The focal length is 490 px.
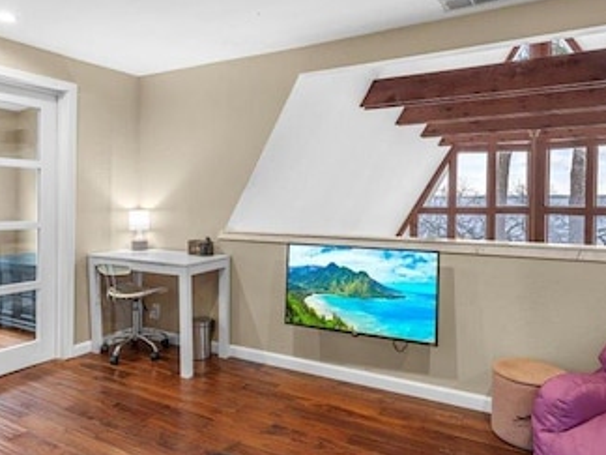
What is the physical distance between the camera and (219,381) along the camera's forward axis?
366 centimetres

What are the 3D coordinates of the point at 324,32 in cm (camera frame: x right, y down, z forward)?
(14, -140, 342)

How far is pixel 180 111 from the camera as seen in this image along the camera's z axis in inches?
170

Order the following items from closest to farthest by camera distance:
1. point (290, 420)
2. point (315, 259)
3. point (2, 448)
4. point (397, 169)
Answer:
1. point (2, 448)
2. point (290, 420)
3. point (315, 259)
4. point (397, 169)

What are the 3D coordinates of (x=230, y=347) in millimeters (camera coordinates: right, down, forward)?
(-642, 1018, 4203)

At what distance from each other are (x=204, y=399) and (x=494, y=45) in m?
2.96

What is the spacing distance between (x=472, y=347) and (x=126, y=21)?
315cm

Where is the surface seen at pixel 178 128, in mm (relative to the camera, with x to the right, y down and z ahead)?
(-1164, -922, 4339)

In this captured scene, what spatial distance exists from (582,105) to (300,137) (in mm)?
2401

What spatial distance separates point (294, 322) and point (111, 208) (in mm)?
2008

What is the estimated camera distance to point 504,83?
369 centimetres

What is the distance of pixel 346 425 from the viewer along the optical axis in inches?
120

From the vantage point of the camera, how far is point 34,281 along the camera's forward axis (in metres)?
3.80

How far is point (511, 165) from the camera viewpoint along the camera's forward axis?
8.25m

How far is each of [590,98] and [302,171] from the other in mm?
2557

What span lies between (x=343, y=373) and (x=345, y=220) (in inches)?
95.9

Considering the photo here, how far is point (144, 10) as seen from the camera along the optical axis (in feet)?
9.56

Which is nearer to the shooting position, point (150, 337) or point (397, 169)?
point (150, 337)

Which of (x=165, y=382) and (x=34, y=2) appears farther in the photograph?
(x=165, y=382)

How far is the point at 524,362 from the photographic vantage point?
3095 mm

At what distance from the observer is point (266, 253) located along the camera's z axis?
4.06 m

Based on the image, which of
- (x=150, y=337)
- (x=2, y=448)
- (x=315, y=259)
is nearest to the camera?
(x=2, y=448)

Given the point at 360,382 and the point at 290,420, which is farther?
the point at 360,382
